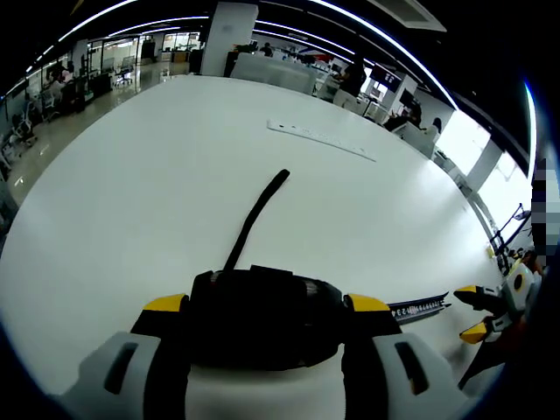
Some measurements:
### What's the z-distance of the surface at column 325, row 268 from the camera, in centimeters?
about 17.9 centimeters

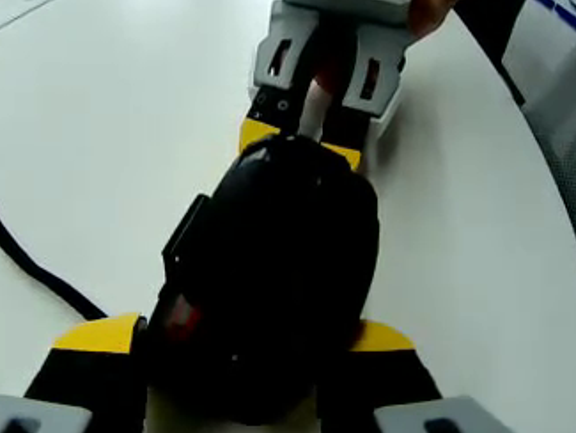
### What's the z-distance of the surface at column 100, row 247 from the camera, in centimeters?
about 15.8 centimeters

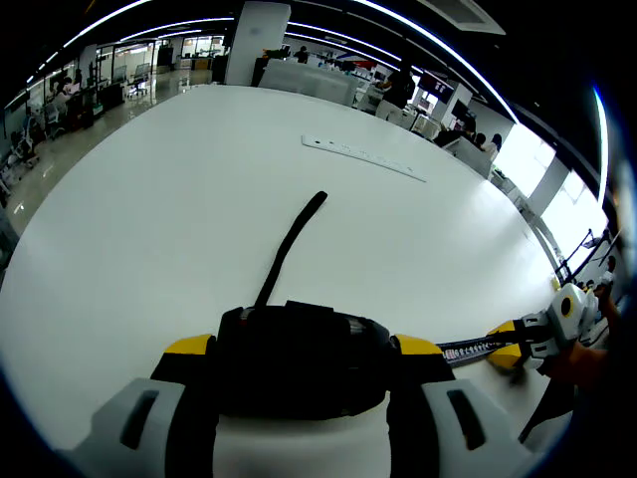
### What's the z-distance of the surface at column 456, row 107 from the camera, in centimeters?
about 239.4 centimeters

